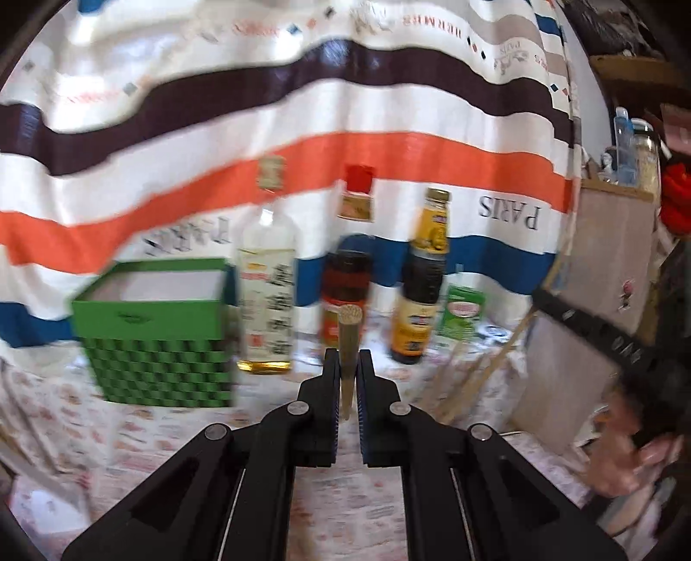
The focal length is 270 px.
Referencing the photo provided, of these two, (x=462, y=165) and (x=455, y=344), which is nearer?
(x=462, y=165)

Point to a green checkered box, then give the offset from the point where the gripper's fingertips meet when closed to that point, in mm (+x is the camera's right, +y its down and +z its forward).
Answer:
[160,328], offset (-163, 1, 63)

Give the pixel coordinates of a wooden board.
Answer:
(605, 276)

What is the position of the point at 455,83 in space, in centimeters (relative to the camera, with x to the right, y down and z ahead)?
(14.7, -26.9, 24.9)

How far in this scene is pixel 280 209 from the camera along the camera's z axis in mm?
270

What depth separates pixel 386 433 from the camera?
0.07 m

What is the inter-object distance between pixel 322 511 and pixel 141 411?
266 millimetres

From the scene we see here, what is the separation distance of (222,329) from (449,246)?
0.33 m

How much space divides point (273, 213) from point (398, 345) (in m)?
0.24

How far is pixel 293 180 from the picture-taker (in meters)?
0.27

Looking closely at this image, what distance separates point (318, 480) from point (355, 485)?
0.05m

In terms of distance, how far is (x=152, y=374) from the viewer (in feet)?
0.68

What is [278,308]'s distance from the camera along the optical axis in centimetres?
28.3

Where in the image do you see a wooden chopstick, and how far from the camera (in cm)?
(349, 337), 10.9 cm

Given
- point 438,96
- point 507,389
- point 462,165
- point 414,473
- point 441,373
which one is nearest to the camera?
point 414,473

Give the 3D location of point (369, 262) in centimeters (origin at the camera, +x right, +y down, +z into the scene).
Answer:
(3.0, -3.1, 31.3)

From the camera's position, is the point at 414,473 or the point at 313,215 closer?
the point at 414,473

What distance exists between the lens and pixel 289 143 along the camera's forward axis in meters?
0.27

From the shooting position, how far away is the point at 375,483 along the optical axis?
0.30 meters

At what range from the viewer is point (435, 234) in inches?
12.13
